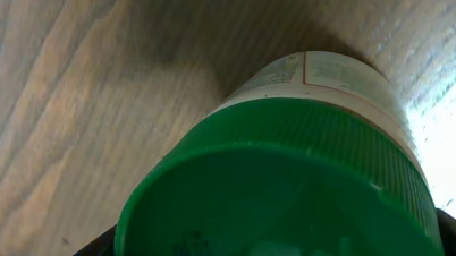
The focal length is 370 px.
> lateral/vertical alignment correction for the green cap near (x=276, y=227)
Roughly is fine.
Shift 0 inches to the right and 1 inch up.
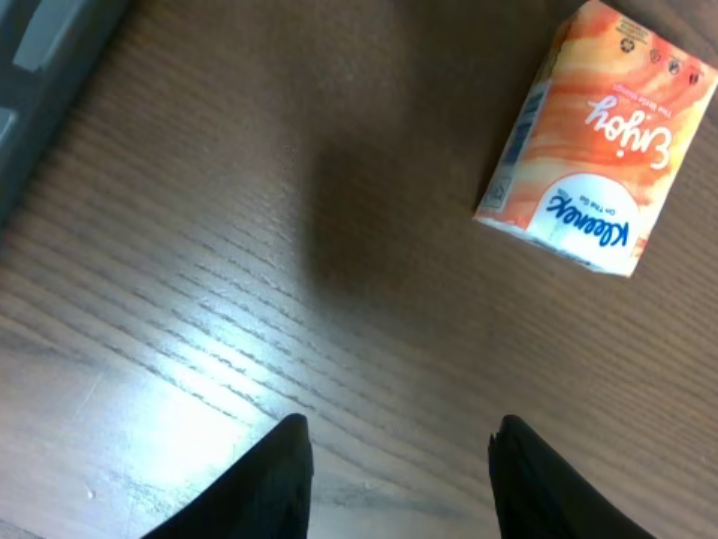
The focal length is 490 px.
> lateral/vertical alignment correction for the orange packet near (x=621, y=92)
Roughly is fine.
Shift 3 inches to the right and 2 inches up.
